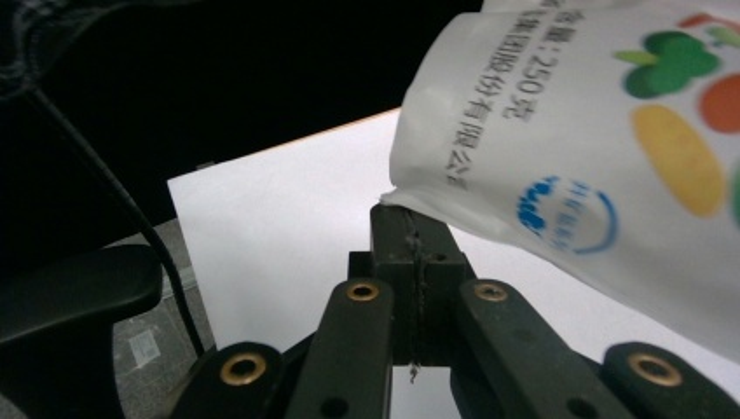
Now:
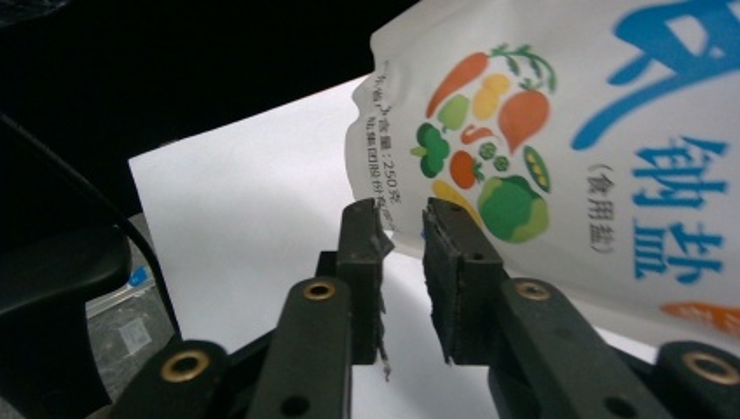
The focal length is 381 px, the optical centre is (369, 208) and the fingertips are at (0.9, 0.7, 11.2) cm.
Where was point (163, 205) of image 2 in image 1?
[201, 228]
